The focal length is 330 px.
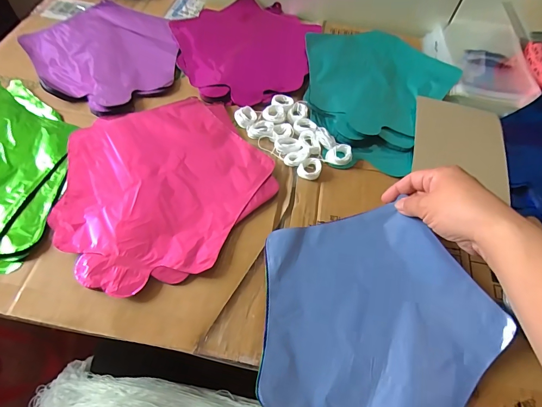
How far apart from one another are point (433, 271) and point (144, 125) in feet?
1.259

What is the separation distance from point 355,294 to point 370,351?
0.053 metres

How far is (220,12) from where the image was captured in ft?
1.935

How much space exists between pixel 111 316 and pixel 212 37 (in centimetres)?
45.4

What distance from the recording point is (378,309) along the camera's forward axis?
1.085ft

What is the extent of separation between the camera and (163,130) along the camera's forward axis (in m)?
0.428

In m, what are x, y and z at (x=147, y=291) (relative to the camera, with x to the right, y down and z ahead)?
(-0.121, 0.086, 0.324)

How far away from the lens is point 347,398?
0.295 metres

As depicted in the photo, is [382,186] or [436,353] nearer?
[436,353]

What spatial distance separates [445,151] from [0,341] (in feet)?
2.731

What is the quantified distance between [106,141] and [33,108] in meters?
0.123

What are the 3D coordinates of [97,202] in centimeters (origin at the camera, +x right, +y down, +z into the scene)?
(-19.1, -0.1, 36.5)

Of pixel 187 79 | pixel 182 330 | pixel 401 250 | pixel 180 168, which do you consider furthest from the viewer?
pixel 187 79

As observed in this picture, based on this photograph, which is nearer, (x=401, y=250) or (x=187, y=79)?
(x=401, y=250)

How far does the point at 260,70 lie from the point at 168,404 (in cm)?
49.3

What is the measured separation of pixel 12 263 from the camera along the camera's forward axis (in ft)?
1.084

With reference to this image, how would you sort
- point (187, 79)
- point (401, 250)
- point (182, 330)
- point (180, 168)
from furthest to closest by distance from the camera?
point (187, 79) > point (180, 168) > point (401, 250) > point (182, 330)

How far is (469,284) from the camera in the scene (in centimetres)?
33.4

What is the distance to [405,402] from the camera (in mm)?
293

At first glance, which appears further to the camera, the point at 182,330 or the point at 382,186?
the point at 382,186

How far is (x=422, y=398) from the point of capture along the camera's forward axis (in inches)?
11.66

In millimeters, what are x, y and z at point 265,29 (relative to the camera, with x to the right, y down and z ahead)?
(-10, -301, 575)

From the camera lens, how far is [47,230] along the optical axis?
0.346 m
